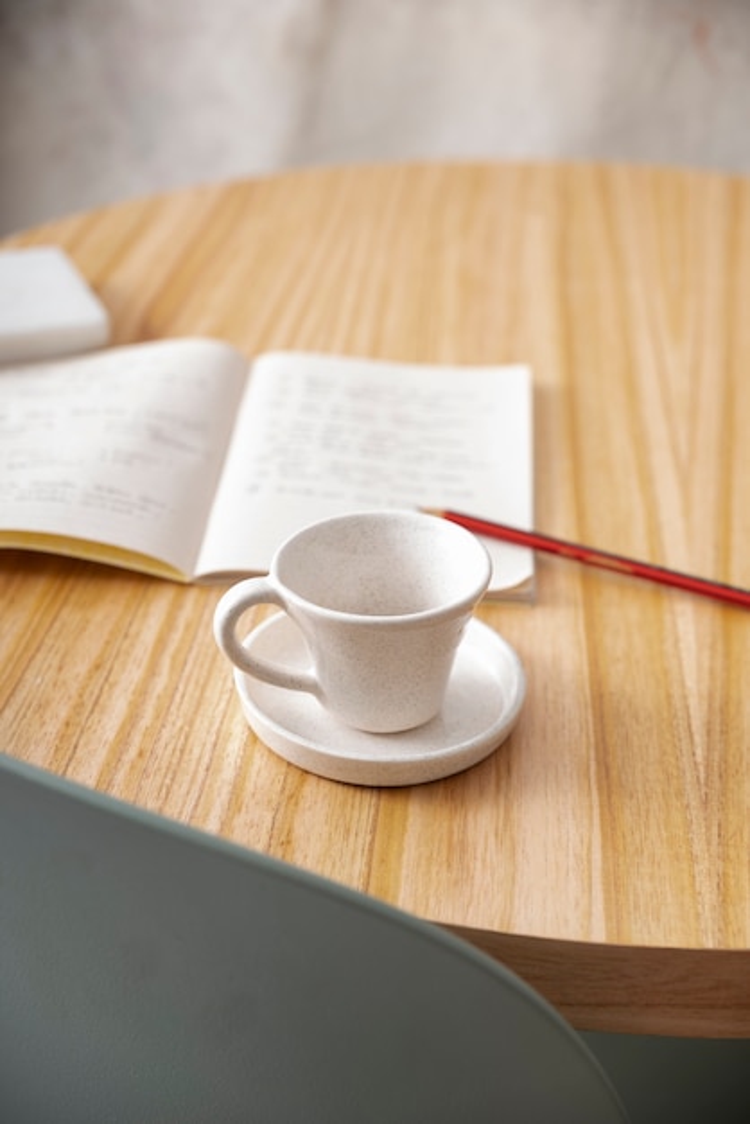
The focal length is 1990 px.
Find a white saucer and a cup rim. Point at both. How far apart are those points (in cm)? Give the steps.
White saucer: at (386, 753), depth: about 78.2 cm
Cup rim: at (397, 616), depth: about 77.5 cm
Gap in the image plane: about 5.4 cm
Depth gap = 78.2 - 77.5 = 0.7 cm
Total distance = sqrt(gap in the image plane^2 + depth gap^2) = sqrt(5.4^2 + 0.7^2) = 5.4 cm
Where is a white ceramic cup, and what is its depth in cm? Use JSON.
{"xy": [368, 613], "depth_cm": 80.7}
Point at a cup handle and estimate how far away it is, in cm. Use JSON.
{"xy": [237, 647], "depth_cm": 78.0}
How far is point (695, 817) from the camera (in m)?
0.77
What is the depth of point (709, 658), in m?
0.87
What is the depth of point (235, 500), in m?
0.97
